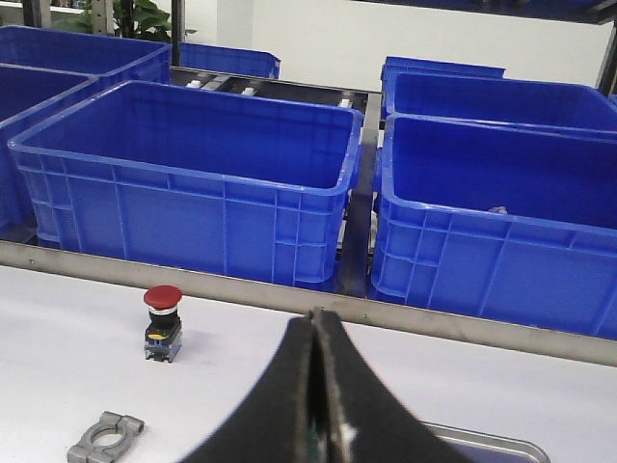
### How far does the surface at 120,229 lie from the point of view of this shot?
62 centimetres

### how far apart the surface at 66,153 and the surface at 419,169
54 centimetres

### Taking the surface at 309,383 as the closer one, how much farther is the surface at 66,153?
49 centimetres

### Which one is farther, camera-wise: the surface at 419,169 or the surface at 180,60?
The surface at 180,60

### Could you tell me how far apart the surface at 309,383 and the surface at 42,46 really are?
132 centimetres

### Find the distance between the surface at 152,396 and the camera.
47 centimetres

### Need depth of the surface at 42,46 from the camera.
115 centimetres

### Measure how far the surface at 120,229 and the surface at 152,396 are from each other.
24 centimetres

